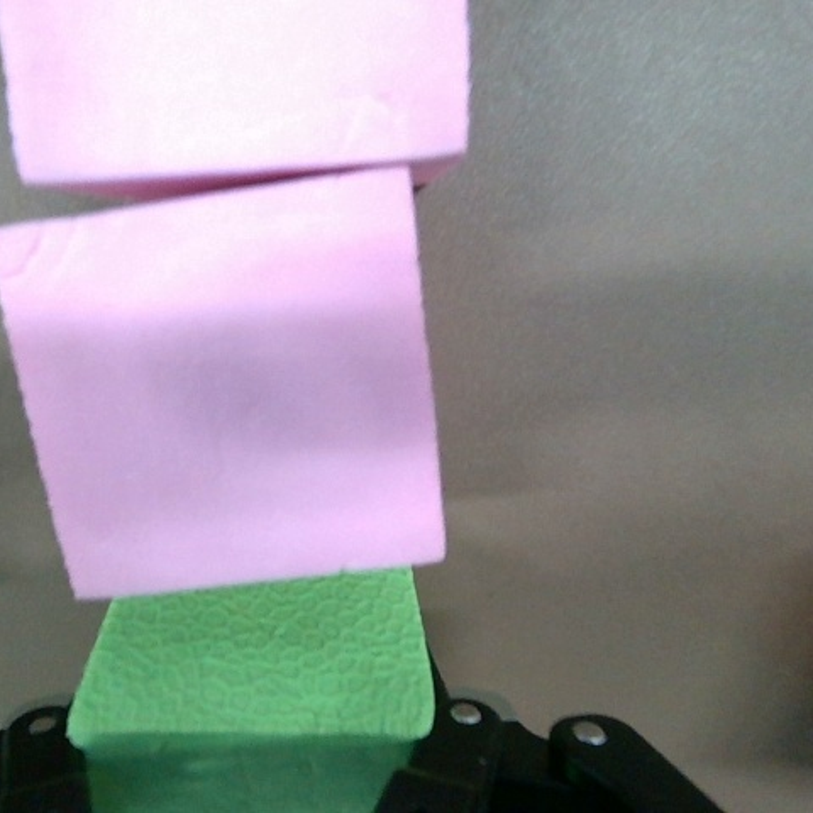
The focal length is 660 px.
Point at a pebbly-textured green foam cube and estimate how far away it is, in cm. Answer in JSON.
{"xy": [253, 695], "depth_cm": 10.3}
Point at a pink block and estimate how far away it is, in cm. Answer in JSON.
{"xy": [139, 97], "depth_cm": 8.4}
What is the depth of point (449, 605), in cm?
16.9
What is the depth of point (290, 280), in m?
0.090
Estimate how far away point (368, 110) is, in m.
0.084
